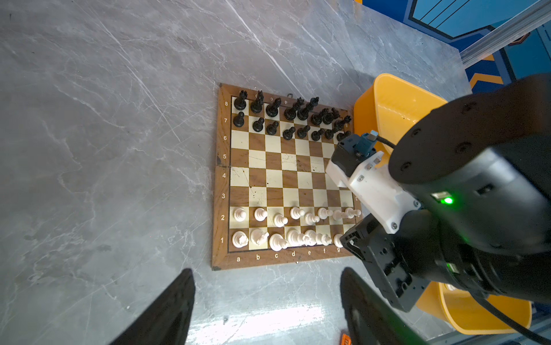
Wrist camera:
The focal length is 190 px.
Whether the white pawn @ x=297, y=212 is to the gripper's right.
Yep
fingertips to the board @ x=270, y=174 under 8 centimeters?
Nope
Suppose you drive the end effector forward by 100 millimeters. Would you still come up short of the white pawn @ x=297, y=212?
Yep
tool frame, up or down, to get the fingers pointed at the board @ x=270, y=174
Down
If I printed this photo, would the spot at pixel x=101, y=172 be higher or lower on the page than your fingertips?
Higher
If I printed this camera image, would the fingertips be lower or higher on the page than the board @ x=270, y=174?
Lower
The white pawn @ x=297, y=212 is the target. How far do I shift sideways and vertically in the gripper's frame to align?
Right by 4.3 centimeters, down by 8.5 centimeters
